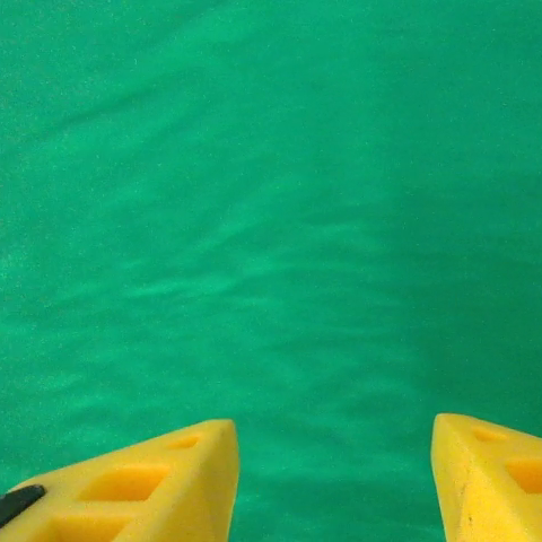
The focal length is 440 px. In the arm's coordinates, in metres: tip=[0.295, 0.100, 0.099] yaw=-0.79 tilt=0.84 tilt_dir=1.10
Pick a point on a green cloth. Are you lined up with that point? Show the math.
Green cloth: at (324, 225)
Where the gripper would land, going straight down: (406, 432)
Offset right in the picture ≈ -0.031 m
Offset up in the picture ≈ 0.090 m
Picture right, in the arm's axes = (cos(yaw), sin(yaw)) = (cos(-0.79), sin(-0.79)) = (0.704, -0.710)
Picture up, in the arm's axes = (-sin(yaw), cos(yaw)) = (0.710, 0.704)
Move = offset right × picture right + offset up × picture up = -0.031 × (0.704, -0.710) + 0.090 × (0.710, 0.704) = (0.042, 0.085) m
Goal = tip + move = (0.295, 0.100) + (0.042, 0.085) = (0.337, 0.185) m
Length of the move = √(0.042² + 0.085²) = 0.095 m
Lined up (within 0.02 m)? 0.095 ≥ 0.02, so no
